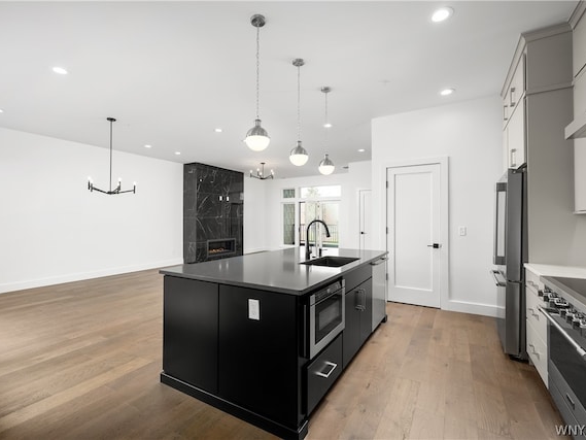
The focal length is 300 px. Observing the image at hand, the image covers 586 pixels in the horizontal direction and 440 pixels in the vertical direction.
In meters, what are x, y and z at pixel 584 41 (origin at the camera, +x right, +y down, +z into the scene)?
(2.18, -1.33, 2.26)

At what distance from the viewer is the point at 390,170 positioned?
14.7 feet

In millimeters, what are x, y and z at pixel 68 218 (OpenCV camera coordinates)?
(-4521, -22, 5870)

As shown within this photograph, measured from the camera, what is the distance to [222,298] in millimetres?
1957

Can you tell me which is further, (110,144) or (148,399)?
(110,144)

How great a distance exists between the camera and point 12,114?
14.3ft

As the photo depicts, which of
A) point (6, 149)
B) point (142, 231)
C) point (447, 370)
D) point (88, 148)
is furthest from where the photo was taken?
point (142, 231)

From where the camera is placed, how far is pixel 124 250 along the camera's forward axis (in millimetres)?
6881

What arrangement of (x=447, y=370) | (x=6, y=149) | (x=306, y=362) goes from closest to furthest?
(x=306, y=362), (x=447, y=370), (x=6, y=149)

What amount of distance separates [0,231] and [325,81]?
584cm

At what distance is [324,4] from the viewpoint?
2.17 meters

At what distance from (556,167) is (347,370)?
240cm

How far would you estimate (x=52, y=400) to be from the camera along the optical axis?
2040 millimetres

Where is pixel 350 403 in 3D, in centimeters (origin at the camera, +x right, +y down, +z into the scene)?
(39, 125, 203)

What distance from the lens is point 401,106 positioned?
4.17 meters

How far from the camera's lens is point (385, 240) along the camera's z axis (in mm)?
4522

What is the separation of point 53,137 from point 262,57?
5.09m

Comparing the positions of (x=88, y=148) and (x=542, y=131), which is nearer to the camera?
(x=542, y=131)

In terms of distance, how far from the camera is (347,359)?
7.93 ft

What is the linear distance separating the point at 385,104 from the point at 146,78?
302cm

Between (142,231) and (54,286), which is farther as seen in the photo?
(142,231)

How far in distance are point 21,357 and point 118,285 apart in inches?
116

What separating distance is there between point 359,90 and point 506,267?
2.47m
